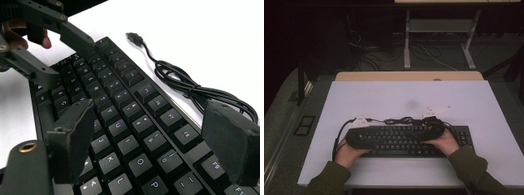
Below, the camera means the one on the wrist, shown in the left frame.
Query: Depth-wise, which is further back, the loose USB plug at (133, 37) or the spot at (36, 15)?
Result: loose USB plug at (133, 37)
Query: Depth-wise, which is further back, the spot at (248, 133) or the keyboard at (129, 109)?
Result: keyboard at (129, 109)
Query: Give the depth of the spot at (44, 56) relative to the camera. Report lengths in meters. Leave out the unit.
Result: 0.300
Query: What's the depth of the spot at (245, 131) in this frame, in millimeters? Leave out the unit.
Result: 65
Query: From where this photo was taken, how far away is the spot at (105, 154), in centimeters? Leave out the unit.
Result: 13.9
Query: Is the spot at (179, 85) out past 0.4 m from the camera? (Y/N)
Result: N
